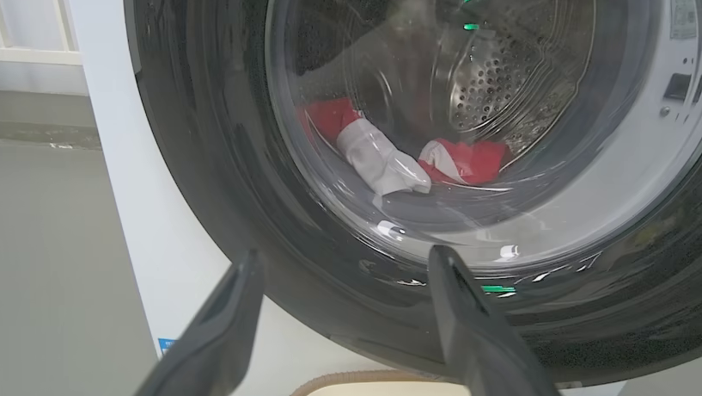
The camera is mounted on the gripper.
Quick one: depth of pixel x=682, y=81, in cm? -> 32.4 centimeters
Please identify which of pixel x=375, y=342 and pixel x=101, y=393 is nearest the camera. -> Pixel x=375, y=342
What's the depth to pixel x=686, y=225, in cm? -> 31.8 centimeters
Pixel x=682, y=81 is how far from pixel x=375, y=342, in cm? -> 32.3 centimeters
